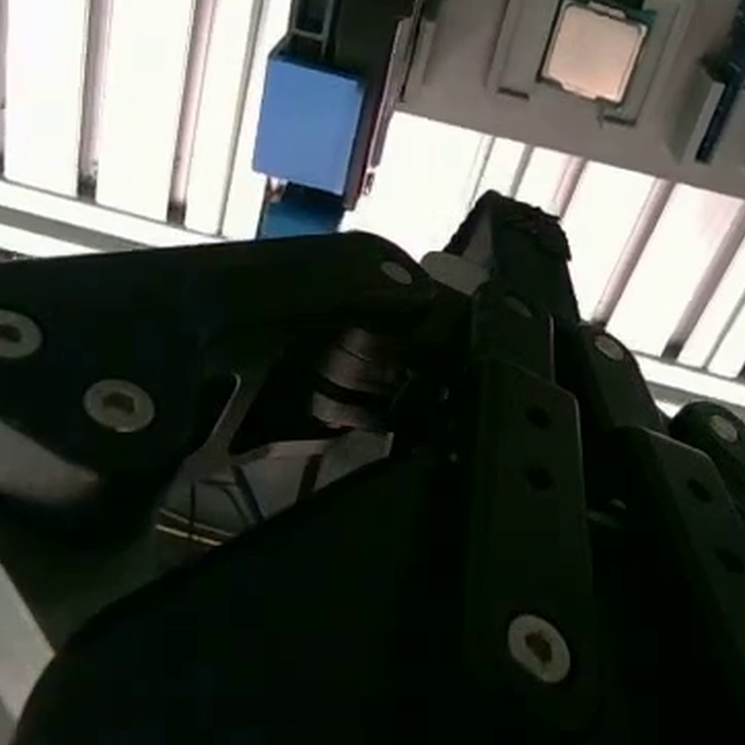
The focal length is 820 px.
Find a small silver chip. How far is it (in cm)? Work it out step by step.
Position in the image: (595, 44)
Opposite edges: (578, 95), (607, 7)
Size in the image = sqrt((607 - 578)**2 + (95 - 7)**2) = 93 px
True size ~ 3.3 cm
Distance = focal length * true size / size in the image = 820 * 3.3 / 93 = 29.1 cm
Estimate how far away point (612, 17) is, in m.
0.296
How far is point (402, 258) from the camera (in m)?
0.116
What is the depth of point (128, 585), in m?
0.070
